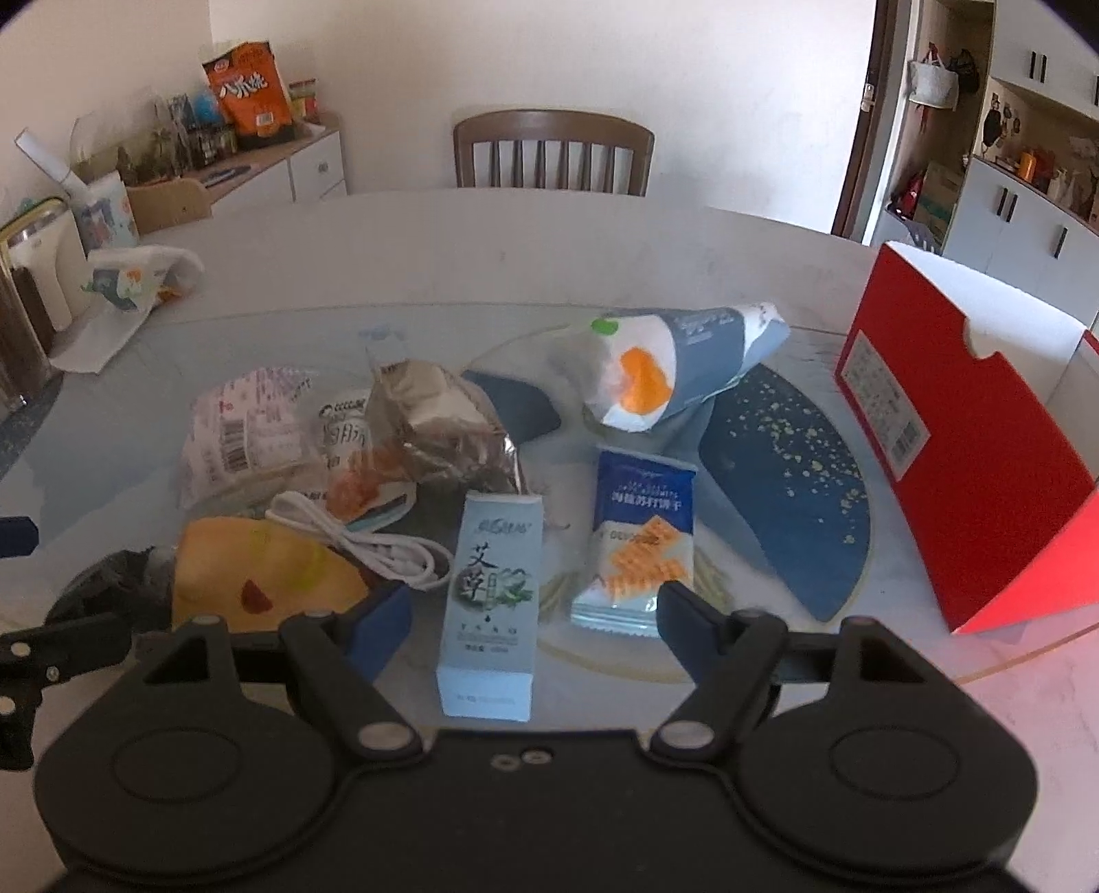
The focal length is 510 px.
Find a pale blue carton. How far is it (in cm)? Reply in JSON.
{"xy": [490, 628], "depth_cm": 15.7}
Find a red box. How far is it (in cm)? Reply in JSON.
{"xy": [970, 385], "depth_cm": 17.6}
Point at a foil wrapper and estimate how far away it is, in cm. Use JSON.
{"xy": [452, 435], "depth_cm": 18.7}
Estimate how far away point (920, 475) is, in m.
0.22
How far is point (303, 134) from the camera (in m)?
0.86
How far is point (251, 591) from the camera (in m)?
0.14
